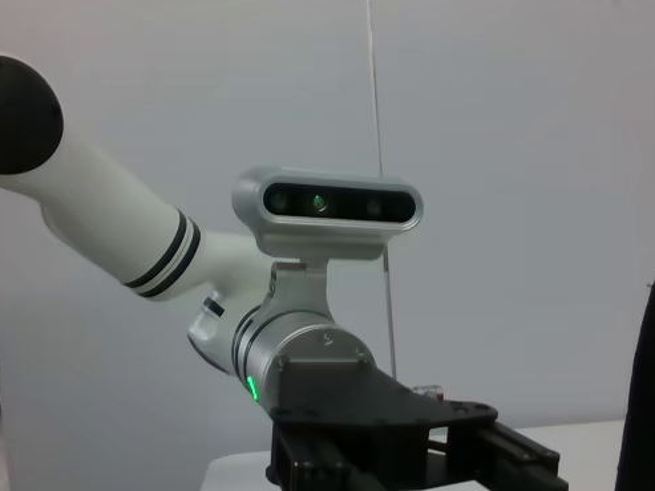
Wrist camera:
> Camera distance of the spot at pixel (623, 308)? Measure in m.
0.864 metres
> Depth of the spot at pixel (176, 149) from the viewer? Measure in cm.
81.9 centimetres
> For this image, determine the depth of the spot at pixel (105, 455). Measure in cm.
82.9 centimetres
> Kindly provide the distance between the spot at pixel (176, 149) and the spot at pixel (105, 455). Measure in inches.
12.8 inches
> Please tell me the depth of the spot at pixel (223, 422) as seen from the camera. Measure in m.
0.835 metres
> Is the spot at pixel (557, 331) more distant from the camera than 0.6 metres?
Yes
